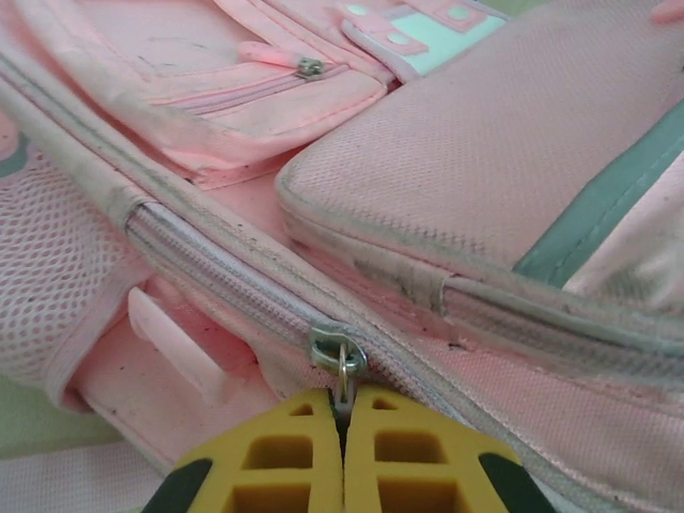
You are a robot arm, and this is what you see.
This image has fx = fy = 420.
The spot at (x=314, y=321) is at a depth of nine centimetres.
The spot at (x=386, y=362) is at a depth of nine centimetres.
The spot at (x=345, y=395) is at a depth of eight centimetres.
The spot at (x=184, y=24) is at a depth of twenty centimetres.
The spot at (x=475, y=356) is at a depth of eleven centimetres.
